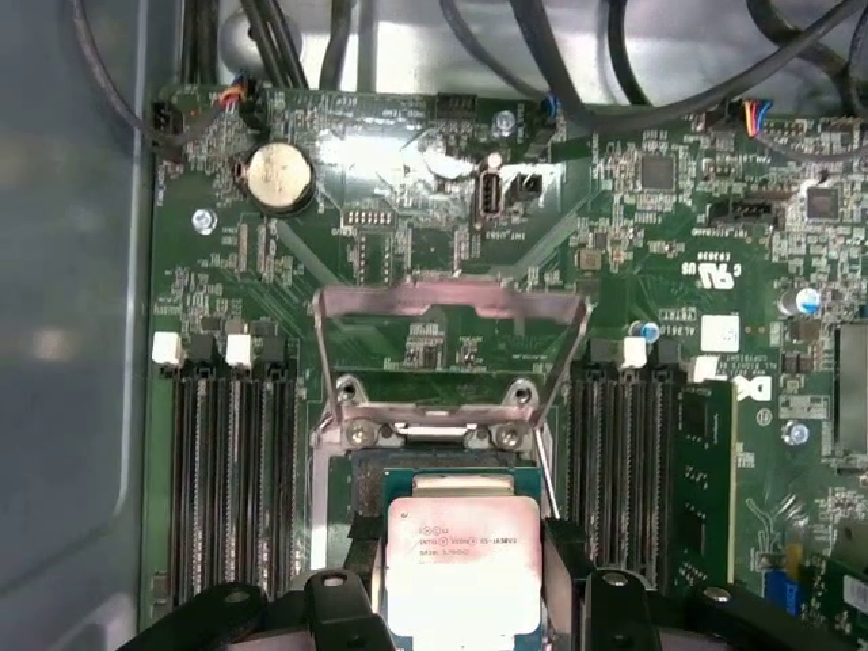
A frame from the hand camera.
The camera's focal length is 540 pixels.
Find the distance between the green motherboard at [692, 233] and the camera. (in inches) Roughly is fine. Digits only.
7
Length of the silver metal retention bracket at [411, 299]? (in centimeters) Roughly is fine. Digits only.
8
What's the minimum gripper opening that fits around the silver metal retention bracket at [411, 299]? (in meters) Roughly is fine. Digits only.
0.05
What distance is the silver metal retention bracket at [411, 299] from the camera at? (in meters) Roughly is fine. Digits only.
0.17
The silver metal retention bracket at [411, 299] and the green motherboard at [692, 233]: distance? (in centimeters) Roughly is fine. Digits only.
10
